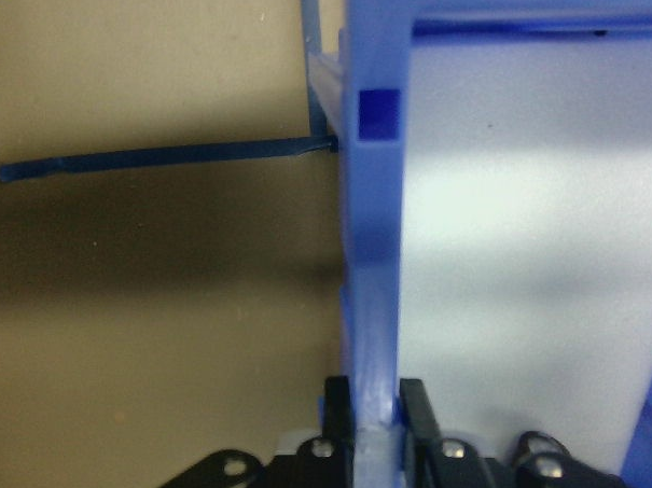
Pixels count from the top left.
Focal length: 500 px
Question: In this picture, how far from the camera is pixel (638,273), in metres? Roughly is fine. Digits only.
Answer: 0.21

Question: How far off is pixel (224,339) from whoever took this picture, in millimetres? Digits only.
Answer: 312

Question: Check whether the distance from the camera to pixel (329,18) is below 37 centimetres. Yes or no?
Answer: Yes

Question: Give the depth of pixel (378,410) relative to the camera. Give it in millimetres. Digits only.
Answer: 126

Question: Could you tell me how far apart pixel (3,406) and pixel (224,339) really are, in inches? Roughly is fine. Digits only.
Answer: 6

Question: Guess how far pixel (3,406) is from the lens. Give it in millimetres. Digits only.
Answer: 320

